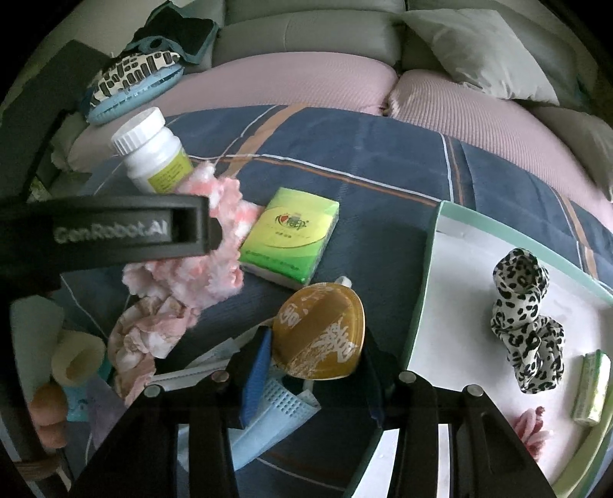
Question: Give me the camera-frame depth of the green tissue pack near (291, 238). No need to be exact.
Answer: 14 cm

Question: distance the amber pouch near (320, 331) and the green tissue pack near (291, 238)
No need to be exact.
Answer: 6 cm

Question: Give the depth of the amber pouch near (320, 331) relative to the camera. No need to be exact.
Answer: 10 cm

